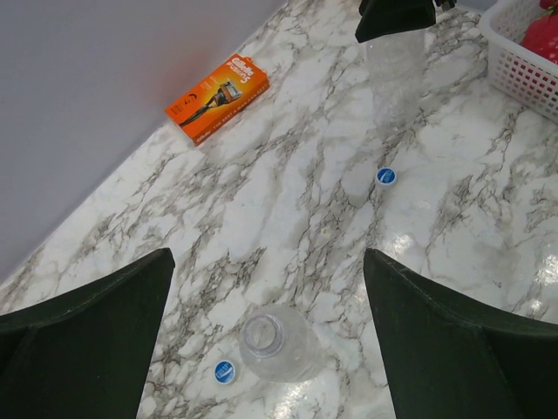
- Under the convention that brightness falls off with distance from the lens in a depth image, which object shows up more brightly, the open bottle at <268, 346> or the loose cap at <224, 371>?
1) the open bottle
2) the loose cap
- 1
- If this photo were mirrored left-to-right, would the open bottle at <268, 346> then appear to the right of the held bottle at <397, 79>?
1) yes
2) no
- 1
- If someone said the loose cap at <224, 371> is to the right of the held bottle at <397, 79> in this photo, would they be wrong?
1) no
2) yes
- 2
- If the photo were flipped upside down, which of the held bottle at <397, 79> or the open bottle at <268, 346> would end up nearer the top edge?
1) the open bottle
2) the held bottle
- 1
